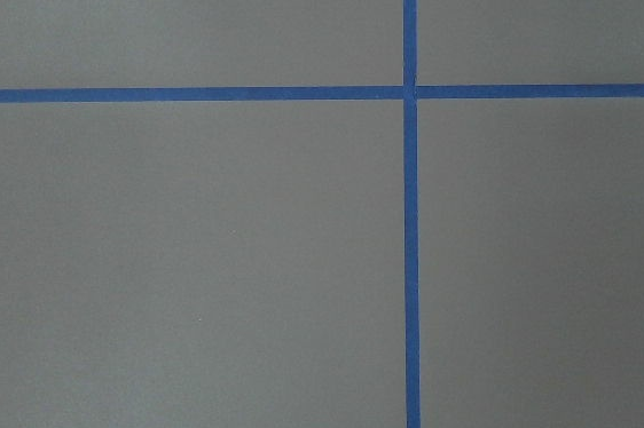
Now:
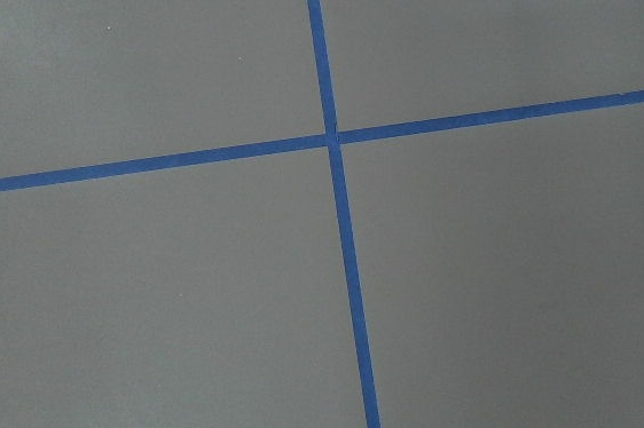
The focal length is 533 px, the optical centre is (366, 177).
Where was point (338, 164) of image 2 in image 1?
[412, 119]
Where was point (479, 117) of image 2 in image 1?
[569, 89]
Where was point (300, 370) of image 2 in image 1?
[345, 326]
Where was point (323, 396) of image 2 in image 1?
[364, 356]
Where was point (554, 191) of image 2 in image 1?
[639, 179]
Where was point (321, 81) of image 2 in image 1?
[406, 30]
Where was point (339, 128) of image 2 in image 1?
[418, 82]
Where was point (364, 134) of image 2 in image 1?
[444, 91]
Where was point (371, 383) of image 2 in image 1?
[416, 352]
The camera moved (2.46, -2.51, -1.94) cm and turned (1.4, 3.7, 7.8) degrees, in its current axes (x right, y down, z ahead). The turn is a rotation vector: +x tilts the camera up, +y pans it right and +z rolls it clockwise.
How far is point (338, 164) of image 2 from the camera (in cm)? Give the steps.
In image 1: (412, 119)
Lens distortion: small
Corrected for the turn = (412, 119) rotated by (-1.4, -3.7, -7.8) degrees = (370, 129)
Shift in y = 129 - 164 = -35 px
Pixels from centre = 129 - 177 = -48 px
Depth = (focal length * move down - pixels from centre * move ahead) / shift = (533 * (-2.51) - (-48) * (-1.94)) / (-35) = (-1337.83 - 93.12) / (-35) = -1430.95 / (-35) = 40.9 cm
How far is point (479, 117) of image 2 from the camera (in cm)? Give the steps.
In image 1: (569, 89)
Lens distortion: small
Corrected for the turn = (569, 89) rotated by (-1.4, -3.7, -7.8) degrees = (517, 80)
Shift in x = 517 - 479 = 38 px
Pixels from centre = 517 - 366 = 151 px
Depth = (focal length * move right - pixels from centre * move ahead) / shift = (533 * 2.46 - 151 * (-1.94)) / 38 = (1311.18 - (-292.94)) / 38 = 1604.12 / 38 = 42.2 cm
